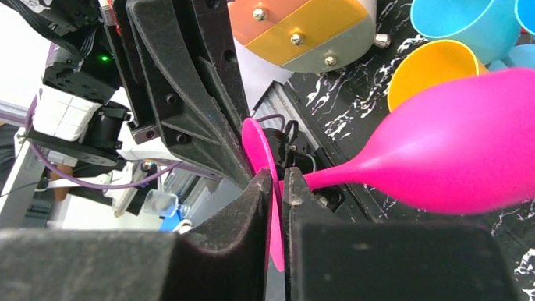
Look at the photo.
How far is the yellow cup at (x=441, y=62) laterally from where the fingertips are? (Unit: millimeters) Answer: 145 millimeters to the right
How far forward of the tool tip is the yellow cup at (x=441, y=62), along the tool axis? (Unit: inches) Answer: 6.7 inches
